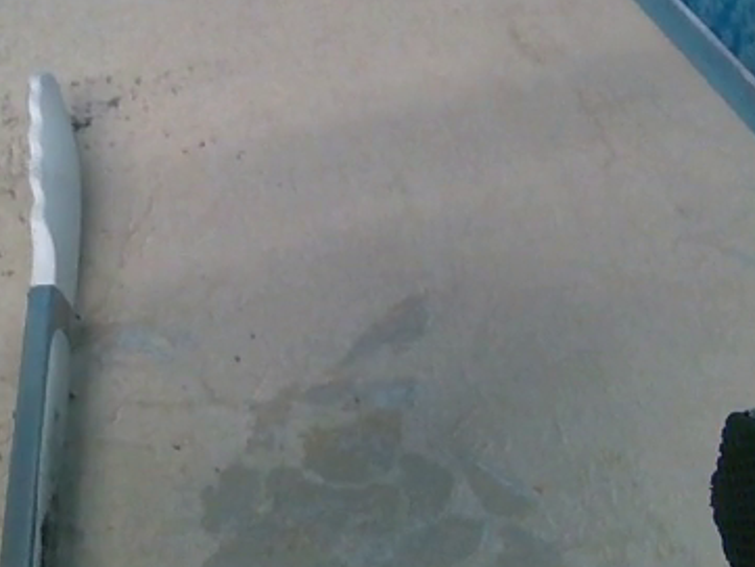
can u tell if the metal rail at (682, 38) is left or right of gripper

It's right for the metal rail at (682, 38).

Quick one: depth of the metal rail at (682, 38)?

Roughly 0.342 m.

